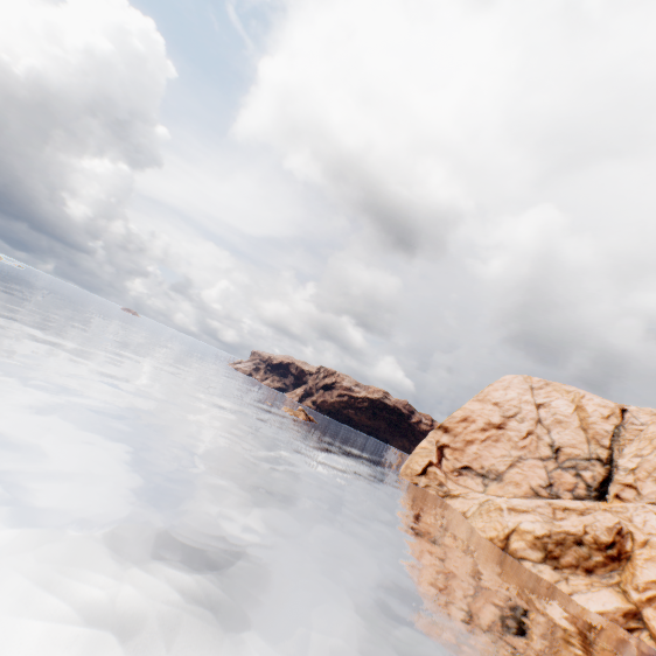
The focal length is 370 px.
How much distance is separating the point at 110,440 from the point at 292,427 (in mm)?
42014

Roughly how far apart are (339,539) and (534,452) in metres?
55.5

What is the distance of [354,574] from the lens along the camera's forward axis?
19548 millimetres

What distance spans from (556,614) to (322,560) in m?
20.7

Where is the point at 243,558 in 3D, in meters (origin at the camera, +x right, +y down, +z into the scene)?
(-3.69, 10.09, 16.33)

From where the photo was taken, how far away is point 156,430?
94.8 feet

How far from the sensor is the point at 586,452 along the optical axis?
60.9 m

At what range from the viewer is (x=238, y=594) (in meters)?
13.8

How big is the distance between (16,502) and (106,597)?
5439mm

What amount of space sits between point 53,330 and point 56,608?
53793 millimetres

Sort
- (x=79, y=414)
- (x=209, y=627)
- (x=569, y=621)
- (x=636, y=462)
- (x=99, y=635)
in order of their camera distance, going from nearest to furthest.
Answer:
1. (x=99, y=635)
2. (x=209, y=627)
3. (x=79, y=414)
4. (x=569, y=621)
5. (x=636, y=462)

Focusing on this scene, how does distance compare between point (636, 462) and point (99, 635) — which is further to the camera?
point (636, 462)

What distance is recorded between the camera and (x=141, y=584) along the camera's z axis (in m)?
12.2

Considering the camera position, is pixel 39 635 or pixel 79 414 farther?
pixel 79 414

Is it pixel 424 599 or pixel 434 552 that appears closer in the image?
pixel 424 599

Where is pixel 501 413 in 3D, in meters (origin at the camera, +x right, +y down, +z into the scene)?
(33.64, 16.85, 72.83)

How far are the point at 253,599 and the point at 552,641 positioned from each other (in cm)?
2017

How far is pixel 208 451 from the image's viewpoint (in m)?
29.4

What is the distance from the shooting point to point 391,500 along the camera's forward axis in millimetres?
41298

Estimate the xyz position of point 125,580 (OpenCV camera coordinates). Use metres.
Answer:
(-6.49, 8.13, 11.98)

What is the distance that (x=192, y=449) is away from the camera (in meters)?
27.9

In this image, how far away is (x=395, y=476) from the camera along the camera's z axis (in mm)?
59384

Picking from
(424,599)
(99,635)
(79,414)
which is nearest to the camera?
(99,635)
